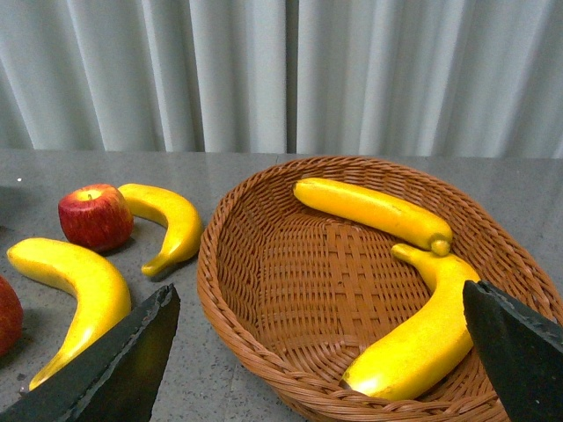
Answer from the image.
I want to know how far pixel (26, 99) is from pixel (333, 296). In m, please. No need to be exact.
0.67 metres
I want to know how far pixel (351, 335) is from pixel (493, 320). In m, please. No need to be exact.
0.20 metres
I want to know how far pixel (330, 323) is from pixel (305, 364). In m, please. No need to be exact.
0.04 metres
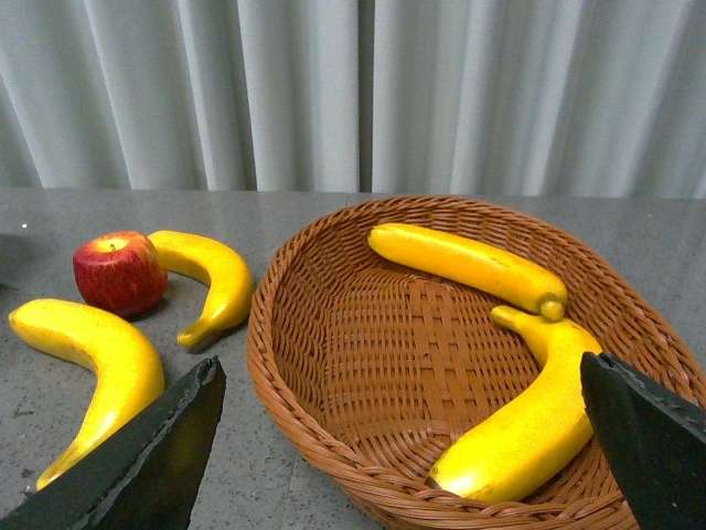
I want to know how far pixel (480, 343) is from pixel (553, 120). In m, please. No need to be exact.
0.41 metres
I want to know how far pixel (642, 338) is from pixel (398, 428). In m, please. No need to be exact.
0.16 metres
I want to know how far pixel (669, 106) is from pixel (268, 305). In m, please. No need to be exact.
0.64 metres
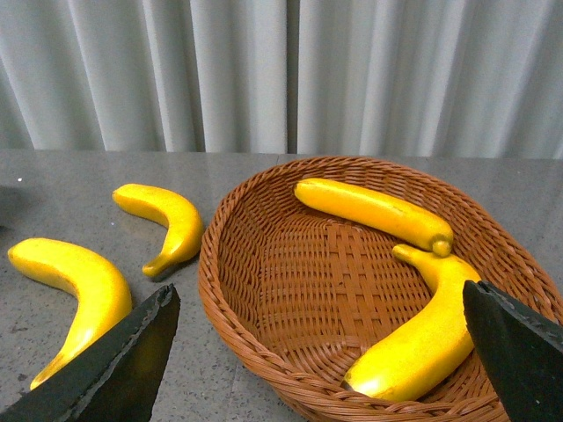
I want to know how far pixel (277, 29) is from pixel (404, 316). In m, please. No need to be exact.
0.48 metres
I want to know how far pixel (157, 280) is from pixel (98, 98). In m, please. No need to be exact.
0.44 metres
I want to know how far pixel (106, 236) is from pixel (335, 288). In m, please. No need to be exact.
0.28 metres
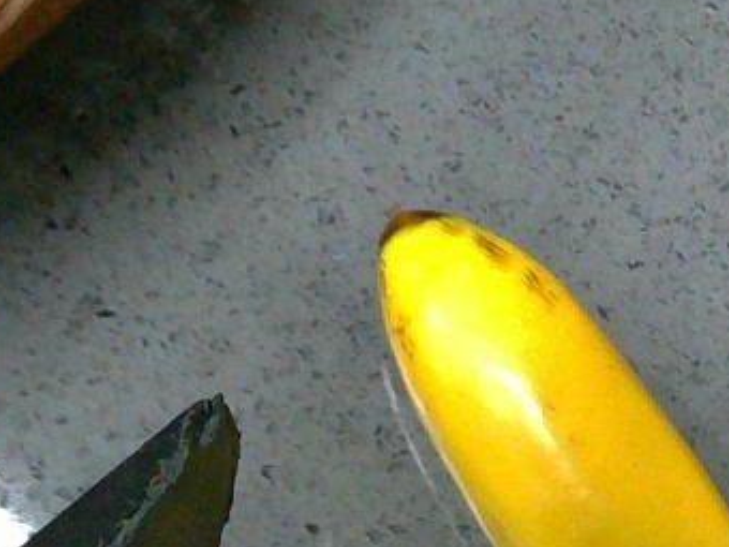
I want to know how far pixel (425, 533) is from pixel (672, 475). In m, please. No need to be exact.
0.05 metres
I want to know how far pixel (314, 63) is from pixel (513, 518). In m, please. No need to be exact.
0.11 metres
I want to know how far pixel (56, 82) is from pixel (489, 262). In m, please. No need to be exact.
0.11 metres
